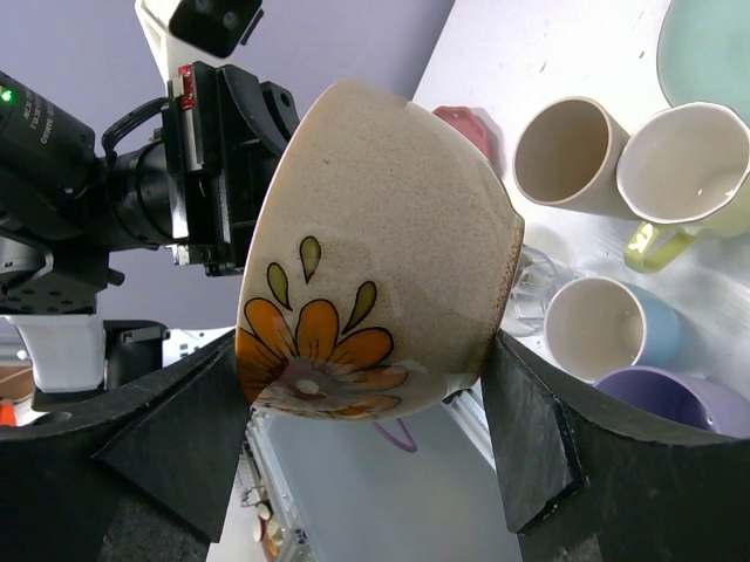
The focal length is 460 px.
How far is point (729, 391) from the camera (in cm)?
33.8
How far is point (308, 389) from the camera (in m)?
0.124
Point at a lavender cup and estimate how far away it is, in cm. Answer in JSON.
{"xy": [654, 386], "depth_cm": 32.5}
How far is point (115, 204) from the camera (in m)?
0.247
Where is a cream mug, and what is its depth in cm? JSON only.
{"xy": [683, 169], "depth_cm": 34.8}
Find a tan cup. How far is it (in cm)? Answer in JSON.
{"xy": [571, 145], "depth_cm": 40.3}
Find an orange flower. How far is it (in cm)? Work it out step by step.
Position in the image: (306, 374)
Edges: (236, 356), (382, 360)
Size in pixels = sqrt((382 - 236)^2 + (360 - 356)^2) = 146 px
Real size ≈ 3.8 cm
Distance from the camera = focal length * real size / size in pixels = 460 * 3.8 / 146 = 12.0 cm
